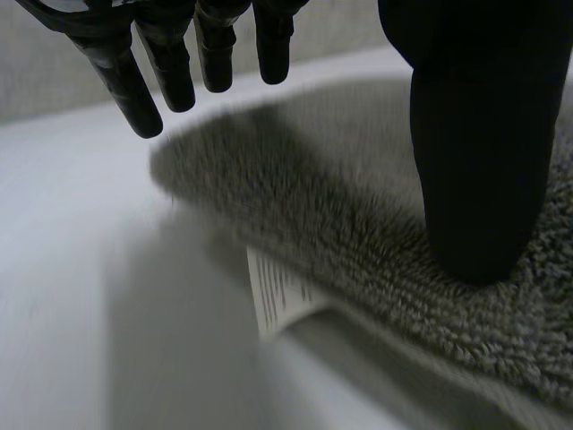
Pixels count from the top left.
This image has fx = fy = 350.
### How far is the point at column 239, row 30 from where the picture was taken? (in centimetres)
65.3 cm

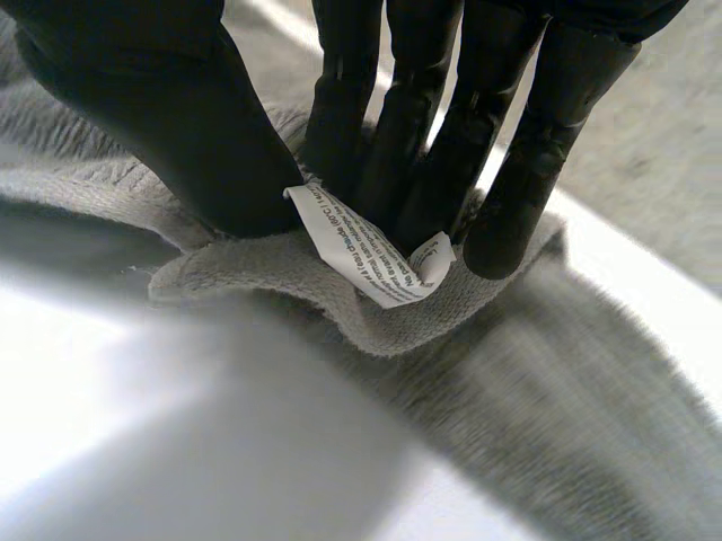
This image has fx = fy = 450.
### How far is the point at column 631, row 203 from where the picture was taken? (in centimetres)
56.1 cm

